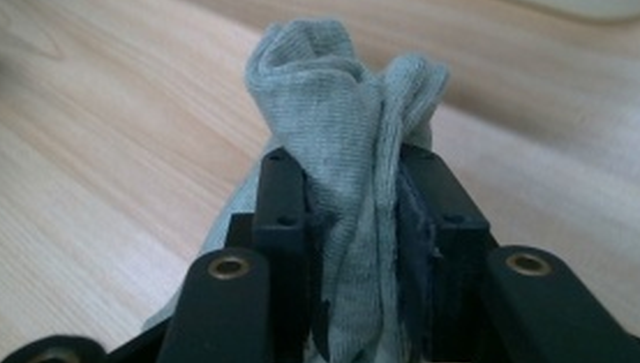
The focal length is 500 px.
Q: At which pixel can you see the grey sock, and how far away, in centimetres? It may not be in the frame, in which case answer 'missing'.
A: [352, 160], 8.5 centimetres
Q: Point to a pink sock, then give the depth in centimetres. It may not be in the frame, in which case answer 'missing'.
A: missing
